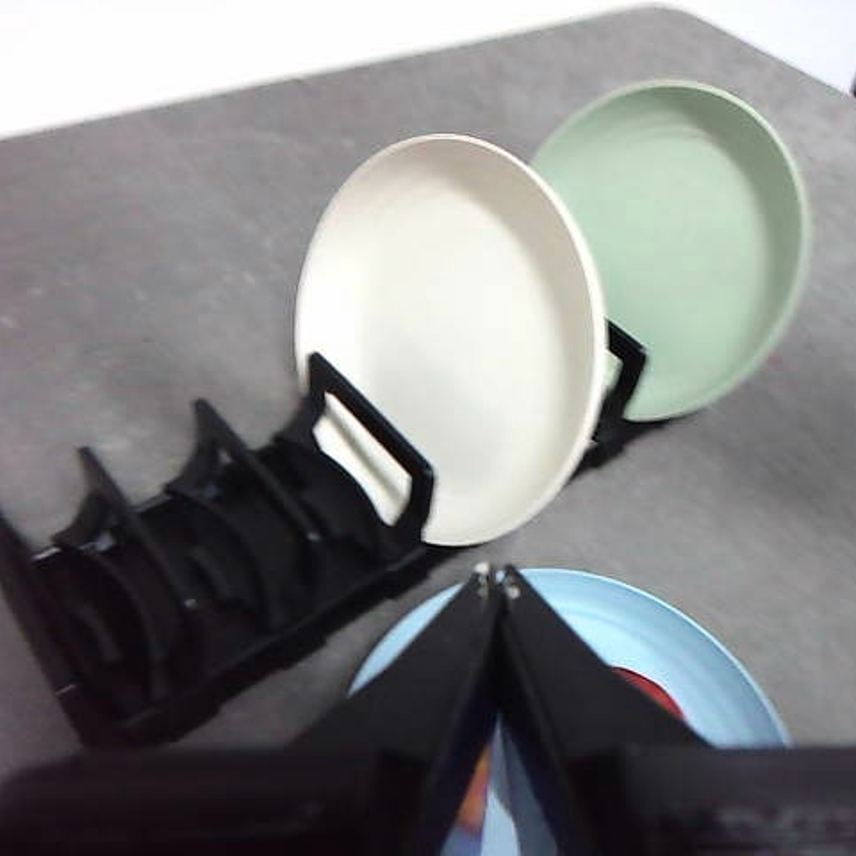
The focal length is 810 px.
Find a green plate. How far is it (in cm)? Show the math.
Position in the image: (680, 182)
Opposite edges: (635, 86), (744, 379)
Size in pixels = √((744 - 635)² + (379 - 86)²) = 313 px
True size ≈ 19.7 cm
Distance from the camera = focal length · true size / size in pixels = 810 · 19.7 / 313 = 51.0 cm
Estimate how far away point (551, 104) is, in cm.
87.4
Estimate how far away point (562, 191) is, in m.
0.538
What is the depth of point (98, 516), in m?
0.395
